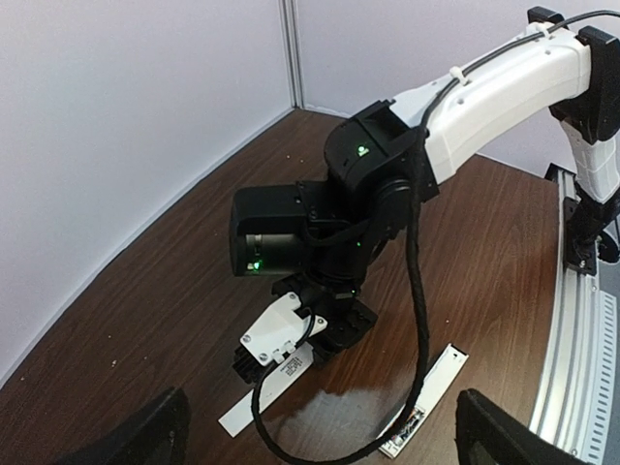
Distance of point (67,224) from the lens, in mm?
453

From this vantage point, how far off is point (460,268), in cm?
46.5

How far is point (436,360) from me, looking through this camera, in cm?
37.4

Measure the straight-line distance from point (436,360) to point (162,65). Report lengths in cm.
67.0

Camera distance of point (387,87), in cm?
74.0

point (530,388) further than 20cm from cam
yes

